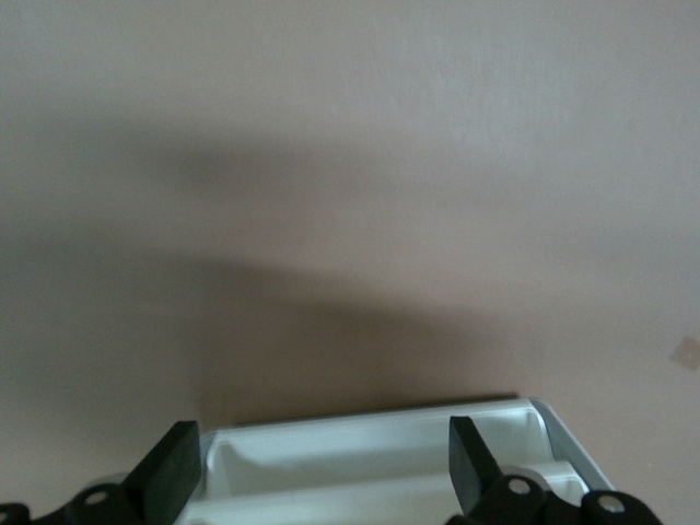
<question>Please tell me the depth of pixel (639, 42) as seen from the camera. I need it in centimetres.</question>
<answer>26.9 centimetres.</answer>
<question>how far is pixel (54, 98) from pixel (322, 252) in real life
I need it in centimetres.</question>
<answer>19.3 centimetres.</answer>
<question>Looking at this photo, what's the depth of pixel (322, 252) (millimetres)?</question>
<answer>303 millimetres.</answer>
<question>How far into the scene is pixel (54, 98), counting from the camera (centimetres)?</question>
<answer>26.1 centimetres.</answer>
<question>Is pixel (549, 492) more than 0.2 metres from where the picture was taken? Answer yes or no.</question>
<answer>No.</answer>
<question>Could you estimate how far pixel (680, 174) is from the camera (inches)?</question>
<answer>11.7 inches.</answer>
